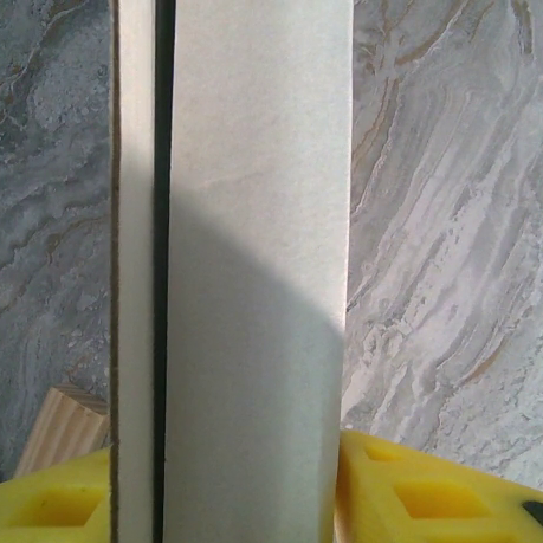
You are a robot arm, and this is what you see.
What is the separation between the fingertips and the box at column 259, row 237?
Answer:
4.8 cm
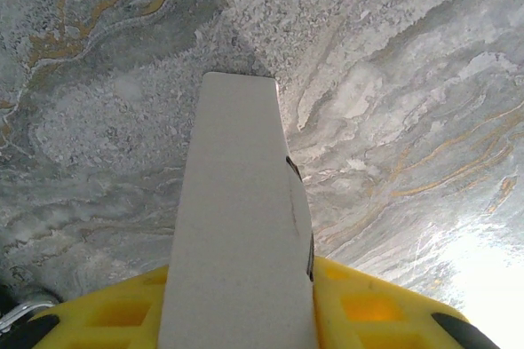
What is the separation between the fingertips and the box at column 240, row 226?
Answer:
2.1 cm
